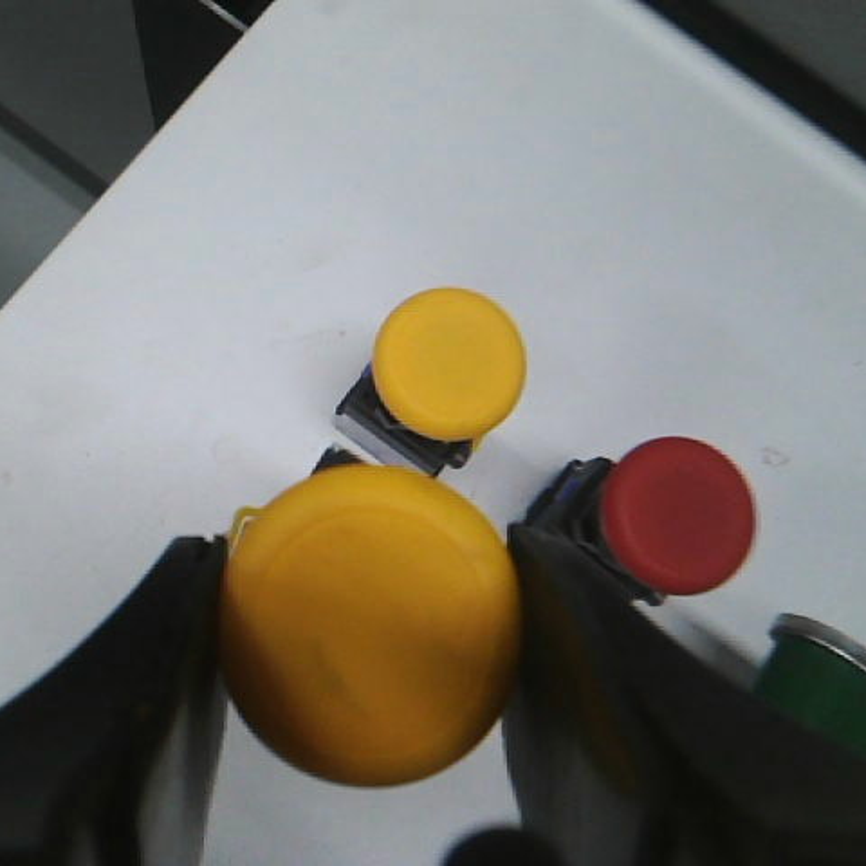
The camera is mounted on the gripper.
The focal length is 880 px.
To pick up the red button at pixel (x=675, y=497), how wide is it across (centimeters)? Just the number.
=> 3.7
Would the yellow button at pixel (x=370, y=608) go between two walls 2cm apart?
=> no
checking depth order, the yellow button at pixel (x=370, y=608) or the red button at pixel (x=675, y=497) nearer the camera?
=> yellow button
